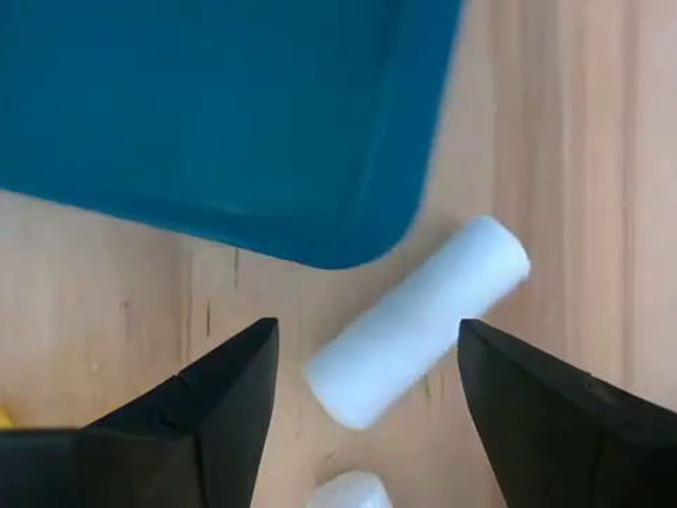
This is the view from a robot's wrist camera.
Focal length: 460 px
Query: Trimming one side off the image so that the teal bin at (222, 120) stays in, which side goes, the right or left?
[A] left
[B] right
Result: [B] right
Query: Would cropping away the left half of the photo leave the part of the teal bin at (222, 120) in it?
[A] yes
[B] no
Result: [B] no
